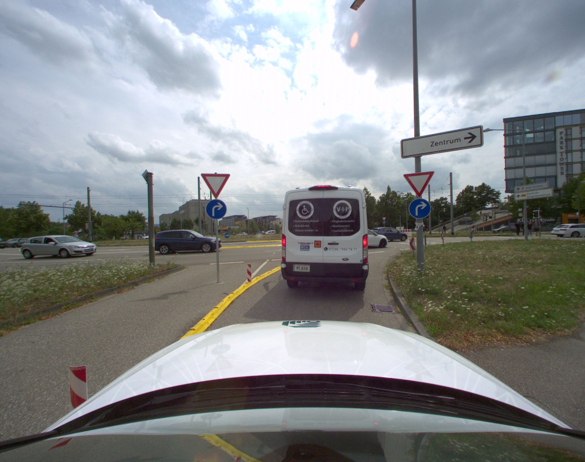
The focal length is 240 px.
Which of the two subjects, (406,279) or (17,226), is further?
(17,226)

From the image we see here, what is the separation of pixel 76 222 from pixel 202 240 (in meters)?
64.6

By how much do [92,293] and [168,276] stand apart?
8.55ft

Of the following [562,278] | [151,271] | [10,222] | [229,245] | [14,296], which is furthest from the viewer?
[10,222]

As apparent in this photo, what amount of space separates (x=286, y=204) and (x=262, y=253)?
986cm

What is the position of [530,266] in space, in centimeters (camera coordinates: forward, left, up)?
(726, -753, -110)

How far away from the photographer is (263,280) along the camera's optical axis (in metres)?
7.08

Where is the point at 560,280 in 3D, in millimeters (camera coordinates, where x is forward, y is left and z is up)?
(5476, -6434, -1170)

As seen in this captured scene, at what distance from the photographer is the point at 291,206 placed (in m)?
5.29

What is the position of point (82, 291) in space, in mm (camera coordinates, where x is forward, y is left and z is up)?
(5514, 4818, -1370)

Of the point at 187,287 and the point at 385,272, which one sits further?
the point at 385,272

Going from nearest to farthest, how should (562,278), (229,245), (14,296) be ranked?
1. (14,296)
2. (562,278)
3. (229,245)

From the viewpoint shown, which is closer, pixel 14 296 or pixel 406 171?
pixel 14 296

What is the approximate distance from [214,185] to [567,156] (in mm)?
87856

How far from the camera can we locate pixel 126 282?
656 centimetres

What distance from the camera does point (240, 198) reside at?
7157 mm

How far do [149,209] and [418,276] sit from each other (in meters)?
9.68

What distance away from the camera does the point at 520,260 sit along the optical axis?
8132 mm

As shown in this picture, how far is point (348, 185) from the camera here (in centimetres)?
527

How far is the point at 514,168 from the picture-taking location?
59.6 meters

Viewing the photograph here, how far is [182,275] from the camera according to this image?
322 inches

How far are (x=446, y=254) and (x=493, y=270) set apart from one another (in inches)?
166

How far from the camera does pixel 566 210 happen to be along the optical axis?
48617mm
